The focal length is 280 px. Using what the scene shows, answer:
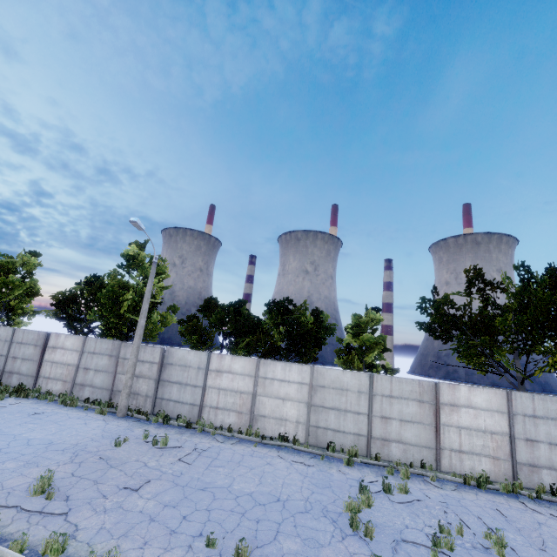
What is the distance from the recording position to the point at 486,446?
1205cm

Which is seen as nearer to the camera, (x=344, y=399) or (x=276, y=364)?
(x=344, y=399)

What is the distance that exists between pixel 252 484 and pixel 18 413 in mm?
12395

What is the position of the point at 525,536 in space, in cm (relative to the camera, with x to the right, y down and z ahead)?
(716, 749, 809)

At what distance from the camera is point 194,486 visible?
878 centimetres

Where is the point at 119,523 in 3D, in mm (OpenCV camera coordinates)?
(-3843, 5928, 6738)

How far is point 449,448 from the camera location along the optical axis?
12305mm

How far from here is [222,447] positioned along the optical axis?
1211cm

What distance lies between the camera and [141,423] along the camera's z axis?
1405 cm

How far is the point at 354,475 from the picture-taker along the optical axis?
10.8 m

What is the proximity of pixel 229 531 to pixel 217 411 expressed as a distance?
27.2 feet

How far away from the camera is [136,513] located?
7152mm

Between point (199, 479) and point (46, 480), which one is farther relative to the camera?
point (199, 479)

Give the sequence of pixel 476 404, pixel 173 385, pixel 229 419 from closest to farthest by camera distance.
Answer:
pixel 476 404 → pixel 229 419 → pixel 173 385

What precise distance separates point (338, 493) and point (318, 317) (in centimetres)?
1217

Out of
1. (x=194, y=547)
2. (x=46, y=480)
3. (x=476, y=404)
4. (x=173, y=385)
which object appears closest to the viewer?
(x=194, y=547)

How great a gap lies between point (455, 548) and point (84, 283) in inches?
1120

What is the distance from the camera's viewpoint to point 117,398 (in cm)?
1627

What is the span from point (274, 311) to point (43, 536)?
53.5ft

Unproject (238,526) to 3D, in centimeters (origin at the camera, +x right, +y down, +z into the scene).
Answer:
(-104, 634, 713)

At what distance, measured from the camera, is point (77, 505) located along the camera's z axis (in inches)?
285

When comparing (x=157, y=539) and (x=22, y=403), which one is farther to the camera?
(x=22, y=403)

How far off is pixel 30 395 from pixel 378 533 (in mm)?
19268
